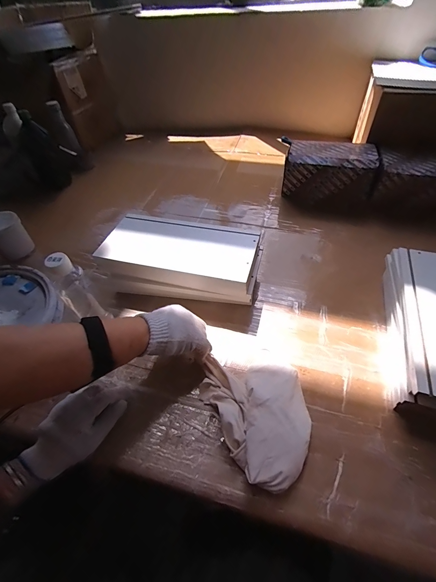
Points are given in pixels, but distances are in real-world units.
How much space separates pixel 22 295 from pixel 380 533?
721 mm

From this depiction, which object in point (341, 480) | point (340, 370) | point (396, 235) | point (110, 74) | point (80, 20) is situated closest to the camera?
point (341, 480)

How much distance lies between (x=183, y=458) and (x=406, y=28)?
137.0 cm

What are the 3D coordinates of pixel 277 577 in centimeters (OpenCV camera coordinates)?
(8.3, 39.9, 38.8)

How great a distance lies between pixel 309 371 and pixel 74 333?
36.6 cm

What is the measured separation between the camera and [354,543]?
1.101 ft

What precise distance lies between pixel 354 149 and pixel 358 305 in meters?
0.486

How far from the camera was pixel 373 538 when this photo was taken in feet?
1.104

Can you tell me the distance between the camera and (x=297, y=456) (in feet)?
1.205

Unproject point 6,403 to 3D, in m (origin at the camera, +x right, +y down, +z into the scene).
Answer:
(-0.232, 0.123, 0.305)

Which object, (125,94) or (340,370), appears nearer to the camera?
(340,370)

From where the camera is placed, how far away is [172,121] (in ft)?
4.331

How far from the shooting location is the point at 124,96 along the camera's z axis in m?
1.171

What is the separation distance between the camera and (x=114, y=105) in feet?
3.754

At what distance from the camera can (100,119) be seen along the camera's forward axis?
1.128 meters

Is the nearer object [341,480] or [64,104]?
[341,480]

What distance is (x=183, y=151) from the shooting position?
1.123 metres

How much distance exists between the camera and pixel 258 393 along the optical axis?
0.407 metres

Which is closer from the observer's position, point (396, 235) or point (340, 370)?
point (340, 370)

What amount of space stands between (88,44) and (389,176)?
115.3 cm

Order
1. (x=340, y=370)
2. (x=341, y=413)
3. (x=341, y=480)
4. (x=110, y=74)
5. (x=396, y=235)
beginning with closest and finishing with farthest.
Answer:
1. (x=341, y=480)
2. (x=341, y=413)
3. (x=340, y=370)
4. (x=396, y=235)
5. (x=110, y=74)

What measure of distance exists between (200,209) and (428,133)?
2.198 feet

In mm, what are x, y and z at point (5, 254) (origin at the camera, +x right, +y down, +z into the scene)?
(-571, -97, 746)
